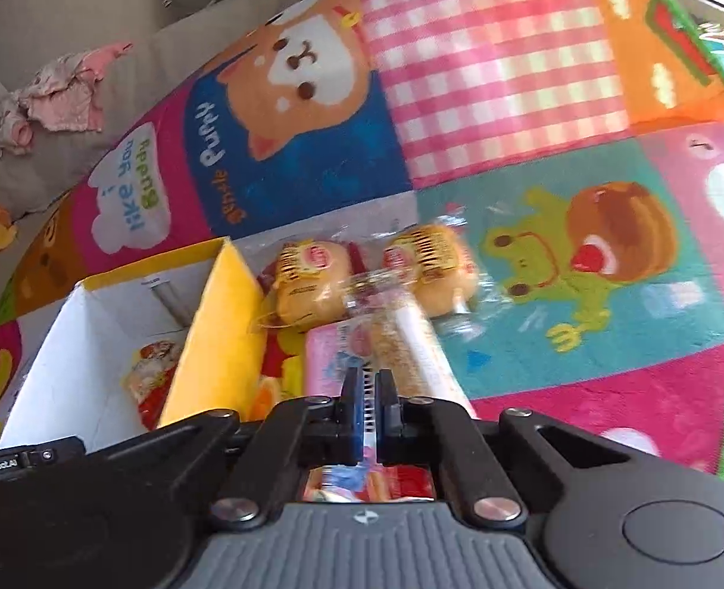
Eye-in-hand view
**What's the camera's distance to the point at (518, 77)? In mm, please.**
~310 mm

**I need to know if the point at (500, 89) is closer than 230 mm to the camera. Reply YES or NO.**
NO

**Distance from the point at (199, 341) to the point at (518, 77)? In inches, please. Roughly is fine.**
~12 in

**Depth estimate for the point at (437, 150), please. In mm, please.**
~347 mm

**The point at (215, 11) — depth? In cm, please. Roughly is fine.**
~85 cm

